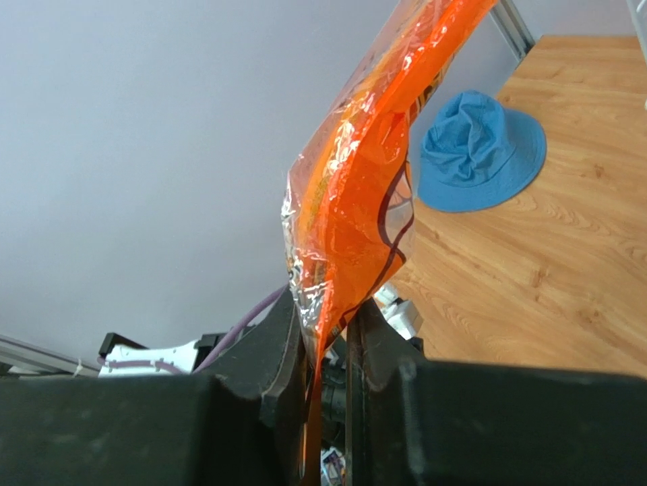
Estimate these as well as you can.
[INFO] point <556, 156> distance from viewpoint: 69 cm
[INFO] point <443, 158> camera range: 80 cm
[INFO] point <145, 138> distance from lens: 69 cm
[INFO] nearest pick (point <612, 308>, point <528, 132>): point <612, 308>
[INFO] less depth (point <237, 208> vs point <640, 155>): point <640, 155>
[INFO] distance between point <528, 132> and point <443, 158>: 15 cm
